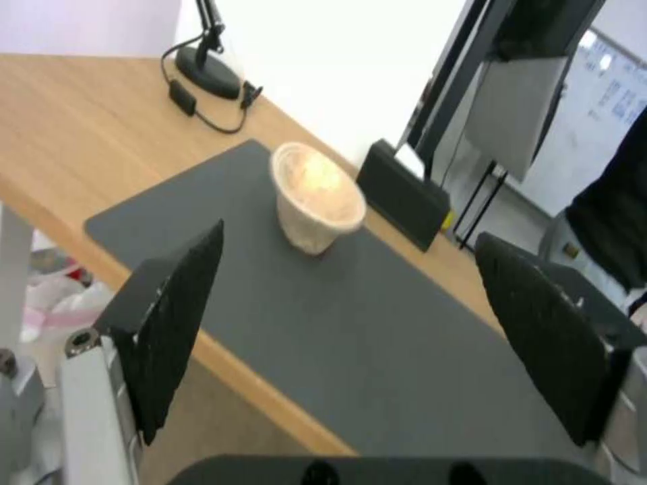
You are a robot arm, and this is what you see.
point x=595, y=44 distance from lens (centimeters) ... 224.5
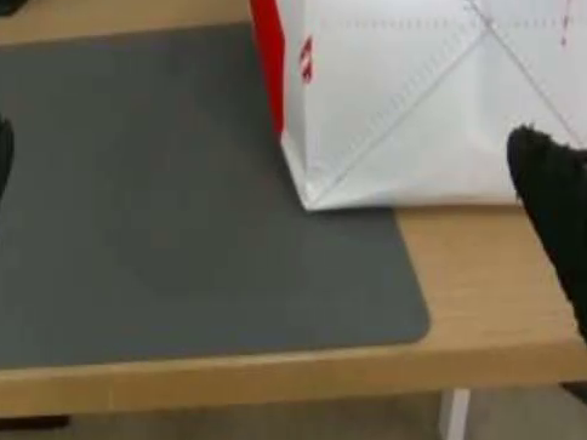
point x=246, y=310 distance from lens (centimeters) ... 36.0
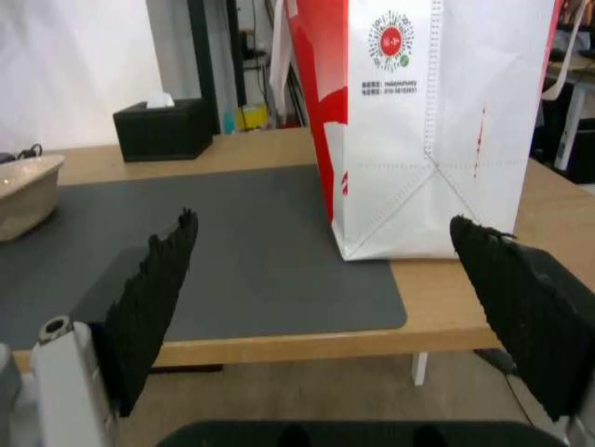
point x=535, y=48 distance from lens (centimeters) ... 30.8
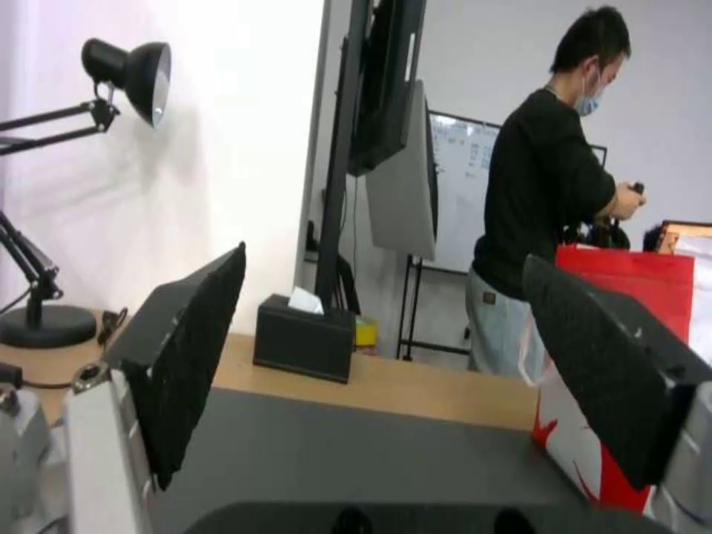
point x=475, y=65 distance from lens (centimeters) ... 301.1
